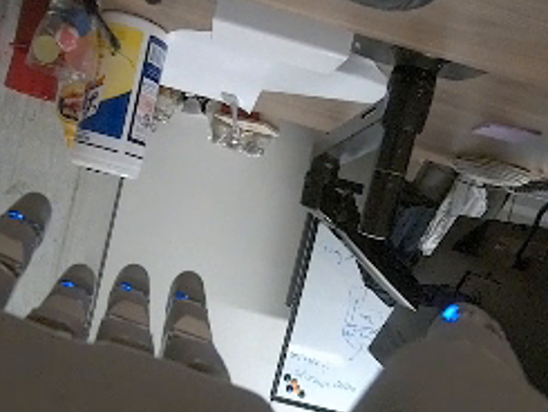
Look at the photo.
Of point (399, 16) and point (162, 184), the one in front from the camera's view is point (399, 16).
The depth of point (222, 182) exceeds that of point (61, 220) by 87 centimeters.
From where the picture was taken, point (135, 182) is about 212 centimeters away.
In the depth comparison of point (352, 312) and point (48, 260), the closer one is point (48, 260).
